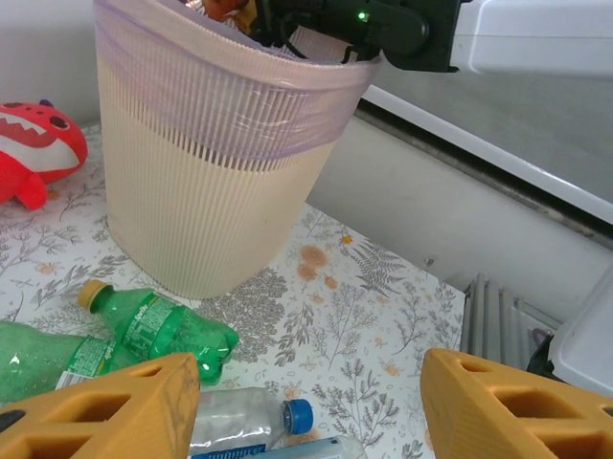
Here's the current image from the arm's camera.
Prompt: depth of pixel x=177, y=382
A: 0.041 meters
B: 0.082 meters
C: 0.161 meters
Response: B: 0.082 meters

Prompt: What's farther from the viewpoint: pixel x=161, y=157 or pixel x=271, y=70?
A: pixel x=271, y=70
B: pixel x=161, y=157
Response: B: pixel x=161, y=157

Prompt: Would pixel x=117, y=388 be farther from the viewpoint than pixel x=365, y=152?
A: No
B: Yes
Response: A: No

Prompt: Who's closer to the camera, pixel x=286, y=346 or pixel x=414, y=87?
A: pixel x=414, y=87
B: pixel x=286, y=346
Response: B: pixel x=286, y=346

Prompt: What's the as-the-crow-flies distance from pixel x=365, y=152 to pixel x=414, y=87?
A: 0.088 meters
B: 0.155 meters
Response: B: 0.155 meters

